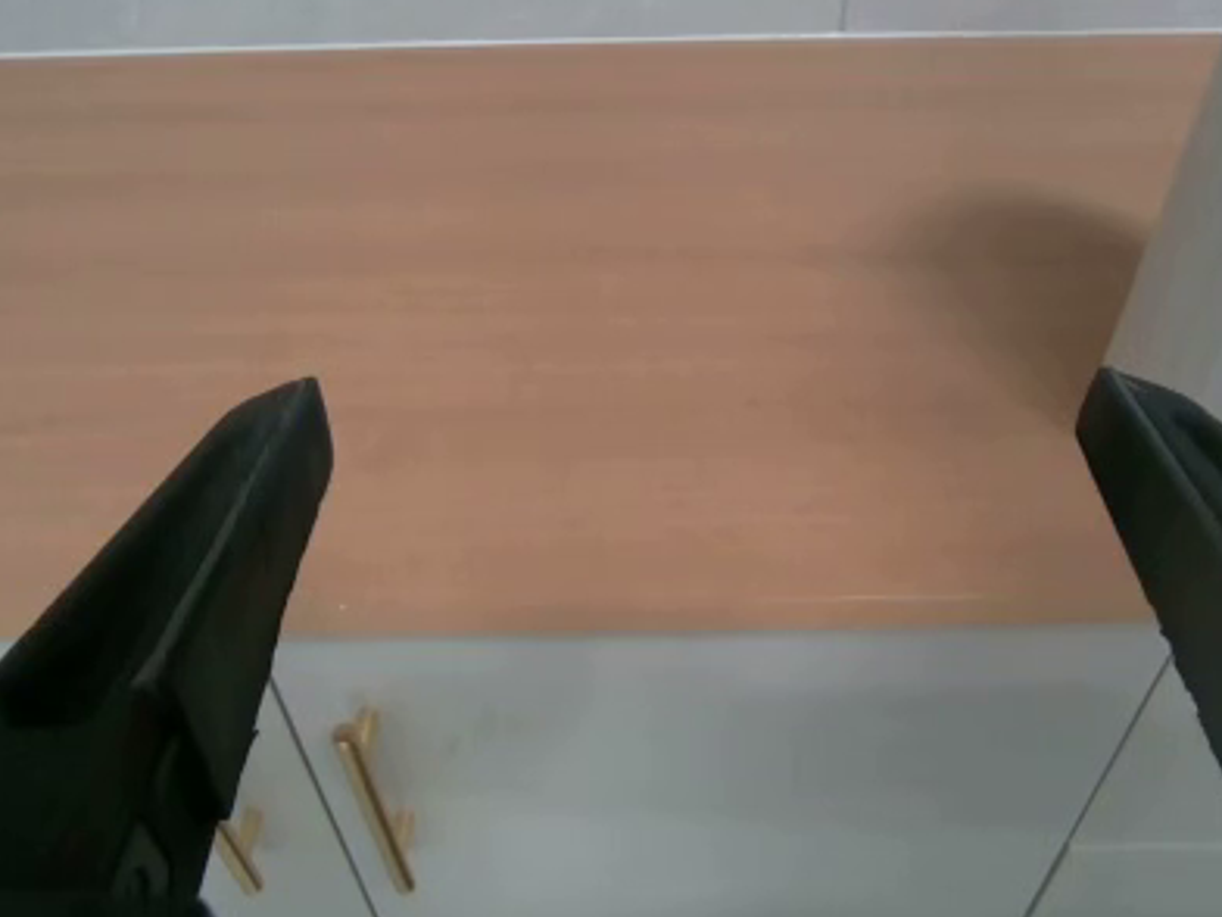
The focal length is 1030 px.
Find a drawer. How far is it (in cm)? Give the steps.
Position in the image: (774, 803)
Endpoints: (334, 812), (1085, 797)
Span in pixels = sqrt((1085 - 334)**2 + (812 - 797)**2) = 751 px
True span ~ 39.4 cm
Distance = focal length * true span / span in pixels = 1030 * 39.4 / 751 = 54.0 cm
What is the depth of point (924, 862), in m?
0.590
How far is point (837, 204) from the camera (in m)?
0.632
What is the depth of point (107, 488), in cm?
44.6
